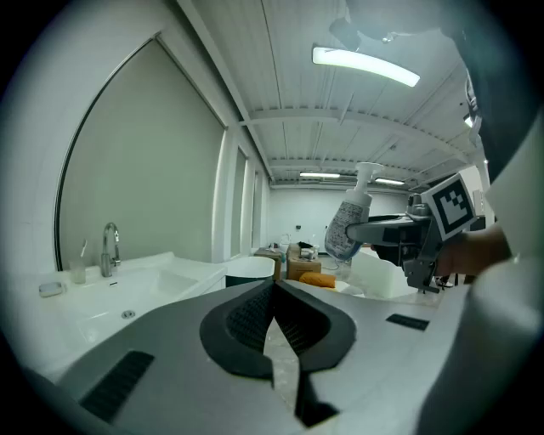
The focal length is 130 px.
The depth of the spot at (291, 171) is 390 cm.
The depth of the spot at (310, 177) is 401 cm.
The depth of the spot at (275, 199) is 421 cm.
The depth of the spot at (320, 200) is 407 cm.
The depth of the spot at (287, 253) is 237 cm.
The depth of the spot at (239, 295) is 8 cm.
